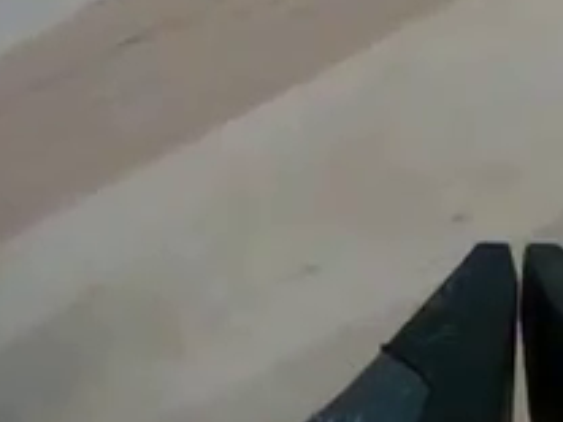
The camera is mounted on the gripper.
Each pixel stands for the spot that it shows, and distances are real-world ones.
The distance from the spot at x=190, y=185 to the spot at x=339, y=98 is 37mm.
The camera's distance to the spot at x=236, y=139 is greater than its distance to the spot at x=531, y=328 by 103mm.
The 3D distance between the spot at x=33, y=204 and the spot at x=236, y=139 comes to 50mm.
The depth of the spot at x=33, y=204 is 207mm.
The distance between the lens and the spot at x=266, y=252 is 182mm.
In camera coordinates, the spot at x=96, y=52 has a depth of 209mm.
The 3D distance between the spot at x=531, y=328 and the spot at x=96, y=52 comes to 147mm.
